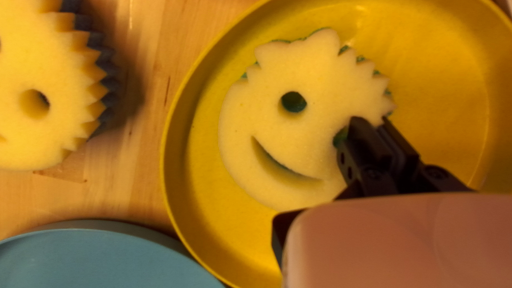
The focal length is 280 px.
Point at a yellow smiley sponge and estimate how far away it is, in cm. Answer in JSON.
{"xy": [310, 86], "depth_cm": 14.9}
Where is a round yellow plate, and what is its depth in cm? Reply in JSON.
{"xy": [436, 42], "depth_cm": 18.0}
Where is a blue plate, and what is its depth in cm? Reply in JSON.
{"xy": [82, 253], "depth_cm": 23.4}
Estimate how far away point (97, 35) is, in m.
0.160
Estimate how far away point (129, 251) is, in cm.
23.5
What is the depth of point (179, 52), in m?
0.179
